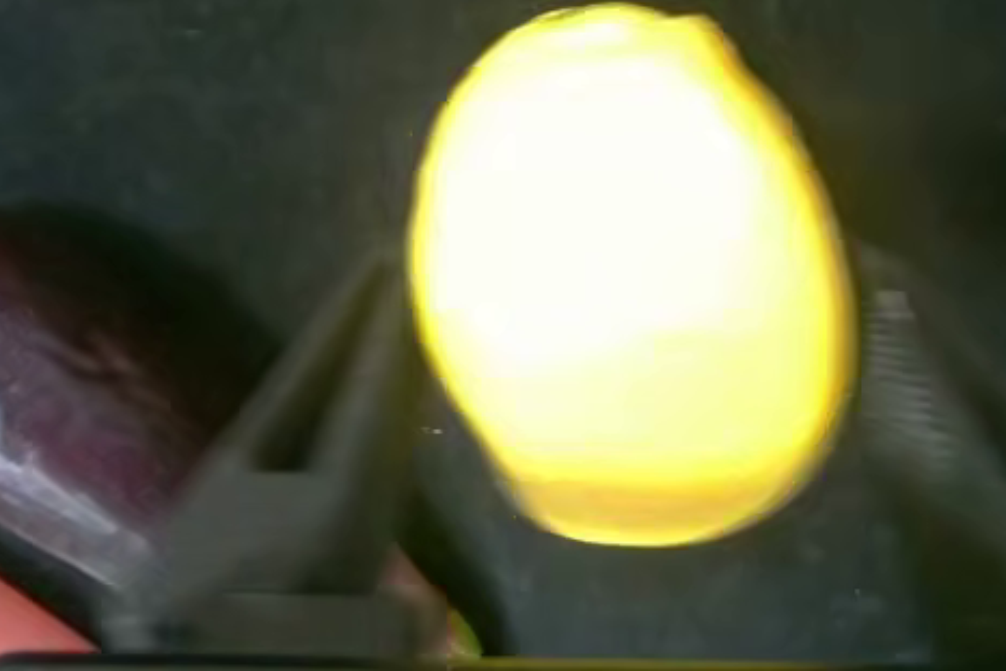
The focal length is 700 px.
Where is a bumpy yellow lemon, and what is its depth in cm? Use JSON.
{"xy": [624, 257], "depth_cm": 8.2}
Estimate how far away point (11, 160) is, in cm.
13.4
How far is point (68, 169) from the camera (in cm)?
13.5
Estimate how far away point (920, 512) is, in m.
0.082
